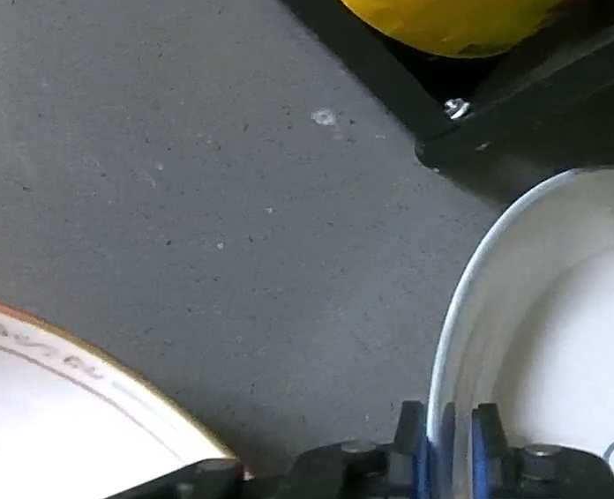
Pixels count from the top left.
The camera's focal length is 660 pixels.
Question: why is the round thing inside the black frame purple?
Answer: it isn't purple, it's yellow.

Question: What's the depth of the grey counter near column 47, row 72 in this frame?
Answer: about 0.174 meters

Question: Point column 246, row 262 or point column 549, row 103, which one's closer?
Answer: point column 549, row 103

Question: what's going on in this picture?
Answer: a dark gripper is reaching over a speckled grey surface with its fingers at the rim of a white dish, with a gold-edged white plate to the left and something yellow in a black frame at the top.

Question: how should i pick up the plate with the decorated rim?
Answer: grip it gently by the rim and keep it level so it doesn't slip or chip.

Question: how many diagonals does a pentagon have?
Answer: a pentagon has five diagonals.

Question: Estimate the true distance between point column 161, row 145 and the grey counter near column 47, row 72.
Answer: about 0.041 meters

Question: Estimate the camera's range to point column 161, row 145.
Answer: about 0.183 meters

